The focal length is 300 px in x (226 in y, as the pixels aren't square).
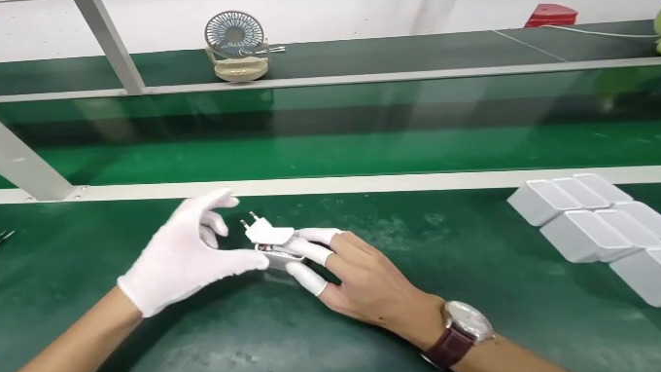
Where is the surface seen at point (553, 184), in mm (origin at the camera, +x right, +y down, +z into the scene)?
(287, -9, 488)

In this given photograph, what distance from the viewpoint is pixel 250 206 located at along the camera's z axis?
0.46 metres

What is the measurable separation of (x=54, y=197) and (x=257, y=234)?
1.278 feet

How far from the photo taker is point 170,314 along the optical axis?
13.79 inches

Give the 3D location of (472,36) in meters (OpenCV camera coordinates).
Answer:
(0.473, -0.665, 1.057)

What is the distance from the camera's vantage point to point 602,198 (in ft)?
1.57

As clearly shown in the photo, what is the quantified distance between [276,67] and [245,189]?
2.647 ft

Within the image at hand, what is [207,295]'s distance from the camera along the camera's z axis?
367mm

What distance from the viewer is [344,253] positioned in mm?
345

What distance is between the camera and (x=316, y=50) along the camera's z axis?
970 mm

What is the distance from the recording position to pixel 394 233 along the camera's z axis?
0.46 meters

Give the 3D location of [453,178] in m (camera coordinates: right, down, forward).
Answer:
(0.157, -0.018, 0.453)

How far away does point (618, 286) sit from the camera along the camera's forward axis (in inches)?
17.93

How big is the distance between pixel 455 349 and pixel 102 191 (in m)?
0.51

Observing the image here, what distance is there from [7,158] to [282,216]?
0.40 meters

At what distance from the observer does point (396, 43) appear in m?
1.02
